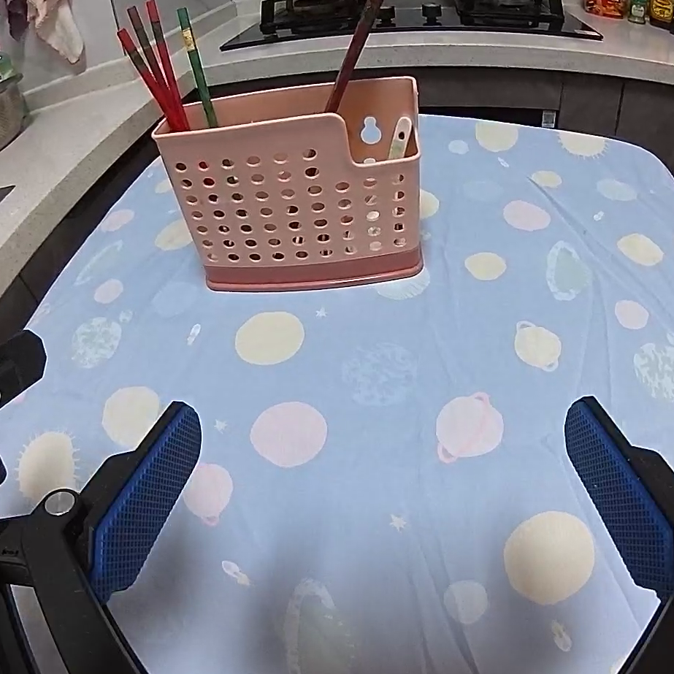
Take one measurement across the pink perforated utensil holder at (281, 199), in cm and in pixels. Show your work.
Actual size ≈ 15.8 cm
Opposite edges: (282, 88), (304, 288)
Size in the image = √((304 - 282)² + (288 - 88)²) = 201 px
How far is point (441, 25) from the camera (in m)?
0.73
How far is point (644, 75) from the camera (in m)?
0.65
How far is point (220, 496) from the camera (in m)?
0.24
